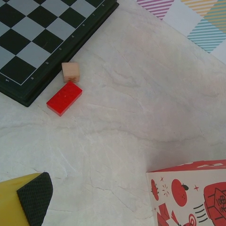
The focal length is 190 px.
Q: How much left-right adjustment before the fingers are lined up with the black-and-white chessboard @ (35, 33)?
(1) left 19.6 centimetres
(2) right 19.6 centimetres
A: 1
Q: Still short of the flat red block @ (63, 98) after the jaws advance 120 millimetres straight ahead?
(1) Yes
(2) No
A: 1
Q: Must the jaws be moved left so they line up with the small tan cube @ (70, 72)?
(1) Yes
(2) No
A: 1
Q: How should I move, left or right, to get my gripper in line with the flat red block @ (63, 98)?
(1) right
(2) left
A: 2
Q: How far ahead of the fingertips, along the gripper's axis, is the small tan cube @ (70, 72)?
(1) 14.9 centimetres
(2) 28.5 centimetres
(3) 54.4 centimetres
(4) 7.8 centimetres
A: 2
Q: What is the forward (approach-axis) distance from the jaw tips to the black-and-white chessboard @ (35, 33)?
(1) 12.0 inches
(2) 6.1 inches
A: 1
